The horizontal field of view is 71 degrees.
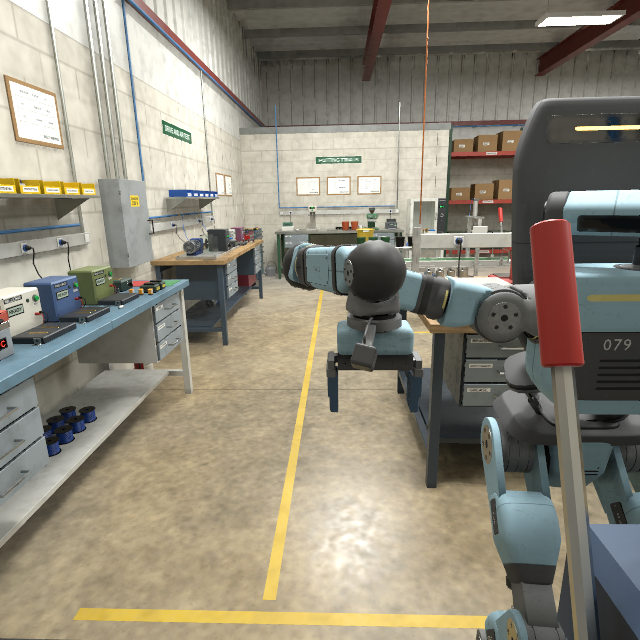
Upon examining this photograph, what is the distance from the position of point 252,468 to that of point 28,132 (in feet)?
7.919

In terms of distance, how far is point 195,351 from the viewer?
14.906 feet

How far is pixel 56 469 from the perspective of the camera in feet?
7.261

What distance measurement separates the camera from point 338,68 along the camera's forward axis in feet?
36.284

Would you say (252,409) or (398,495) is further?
(252,409)

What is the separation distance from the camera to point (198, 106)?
19.949 feet

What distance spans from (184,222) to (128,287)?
2.589m

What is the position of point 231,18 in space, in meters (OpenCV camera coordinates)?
(-1.586, -5.402, 8.033)

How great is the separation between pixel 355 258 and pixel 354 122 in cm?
1193.7

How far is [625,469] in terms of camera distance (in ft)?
3.767

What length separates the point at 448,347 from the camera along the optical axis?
7.902 ft

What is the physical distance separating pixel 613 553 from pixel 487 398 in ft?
6.509

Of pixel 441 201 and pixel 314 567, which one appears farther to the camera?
pixel 441 201

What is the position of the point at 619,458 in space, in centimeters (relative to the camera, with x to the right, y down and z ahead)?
(77.4, 35.8, 115.9)

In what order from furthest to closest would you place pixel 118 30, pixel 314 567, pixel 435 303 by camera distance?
pixel 118 30, pixel 314 567, pixel 435 303

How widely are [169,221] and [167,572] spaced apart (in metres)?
3.911

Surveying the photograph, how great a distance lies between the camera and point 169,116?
5.025 meters

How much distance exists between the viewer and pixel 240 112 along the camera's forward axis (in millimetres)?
8726

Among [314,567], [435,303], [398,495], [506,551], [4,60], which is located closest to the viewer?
[435,303]

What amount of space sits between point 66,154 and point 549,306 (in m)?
3.583

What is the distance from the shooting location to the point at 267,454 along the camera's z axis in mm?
2676

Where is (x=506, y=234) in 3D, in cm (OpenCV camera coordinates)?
(106.5, -48.8, 256.1)

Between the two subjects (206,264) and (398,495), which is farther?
(206,264)
